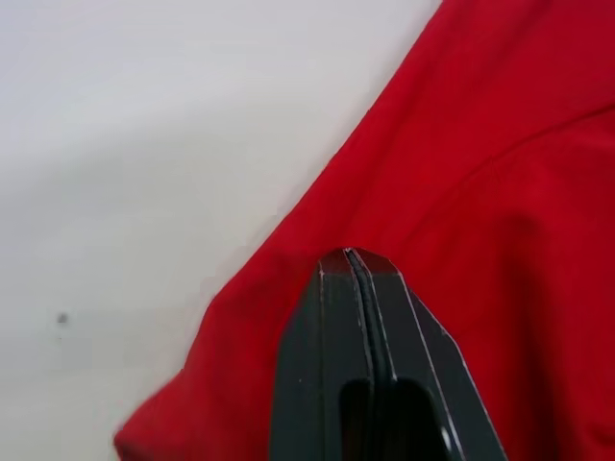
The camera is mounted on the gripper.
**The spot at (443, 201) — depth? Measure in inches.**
It's roughly 4 in from the lens.

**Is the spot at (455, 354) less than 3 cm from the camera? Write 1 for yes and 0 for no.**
0

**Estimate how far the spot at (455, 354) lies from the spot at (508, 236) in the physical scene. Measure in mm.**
Roughly 47 mm in a straight line.

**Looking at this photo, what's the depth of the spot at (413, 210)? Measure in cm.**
About 10 cm.

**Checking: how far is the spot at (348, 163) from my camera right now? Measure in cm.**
It's roughly 10 cm from the lens.

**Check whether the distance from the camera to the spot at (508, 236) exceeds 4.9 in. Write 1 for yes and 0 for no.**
0

